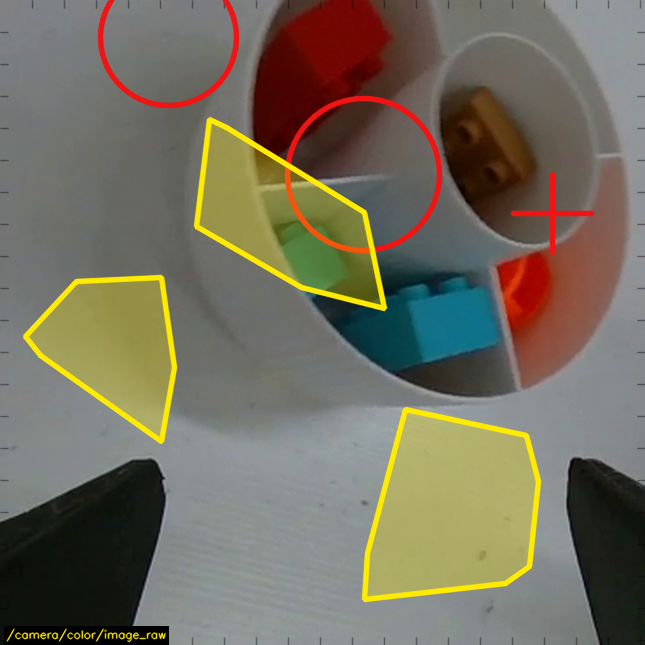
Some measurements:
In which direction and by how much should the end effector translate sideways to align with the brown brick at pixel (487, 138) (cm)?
3.9cm right
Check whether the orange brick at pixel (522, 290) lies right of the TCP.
yes
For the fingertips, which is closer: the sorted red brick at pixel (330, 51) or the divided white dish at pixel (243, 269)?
the divided white dish
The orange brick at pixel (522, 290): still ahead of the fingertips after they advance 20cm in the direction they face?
no
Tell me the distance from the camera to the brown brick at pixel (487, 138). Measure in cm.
22.1cm
